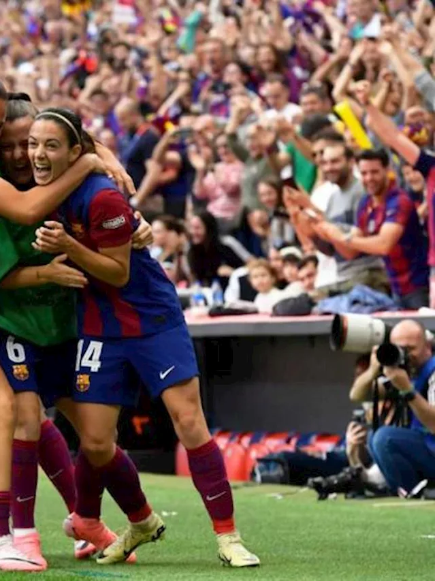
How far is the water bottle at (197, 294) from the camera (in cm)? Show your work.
Opposite edges: (196, 282), (197, 307)
Actual size ~ 20.5 cm
Size in pixels = sqrt((197 - 196)**2 + (307 - 282)**2) = 25 px
Focal length ~ 3310 px
Distance = focal length * actual size / size in pixels = 3310 * 20.5 / 25 = 2714.2 cm
